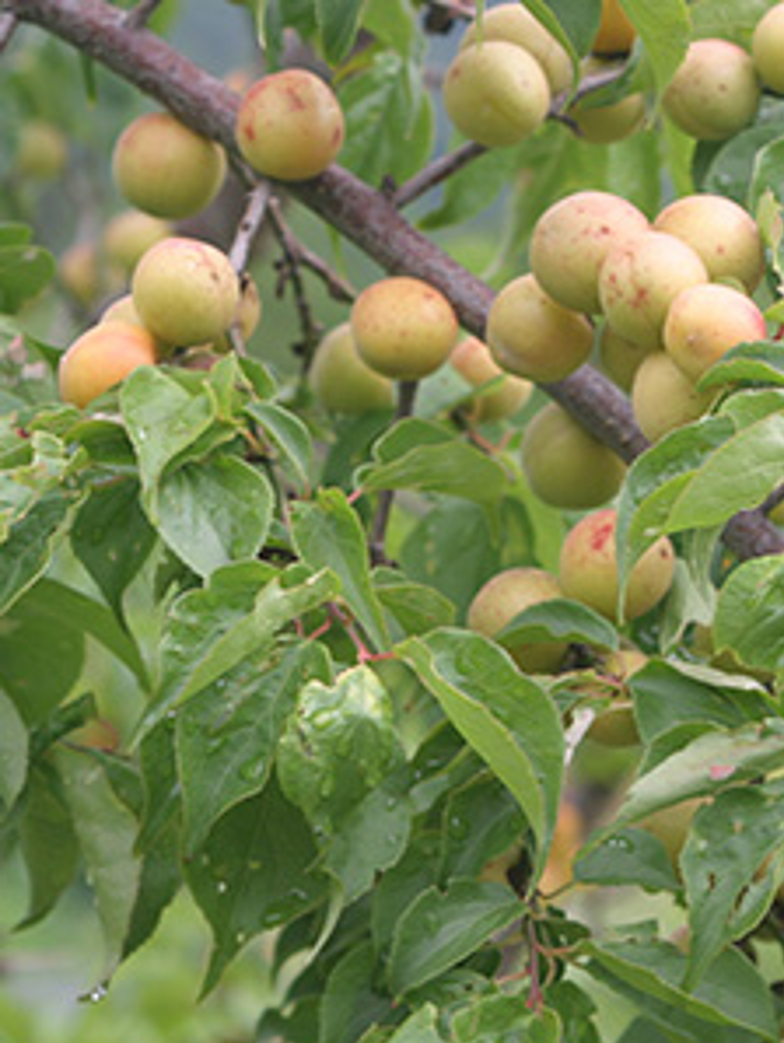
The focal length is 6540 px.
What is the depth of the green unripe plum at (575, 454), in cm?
215.1
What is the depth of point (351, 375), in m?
2.232
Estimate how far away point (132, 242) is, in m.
2.346
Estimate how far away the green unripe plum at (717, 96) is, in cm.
214.9
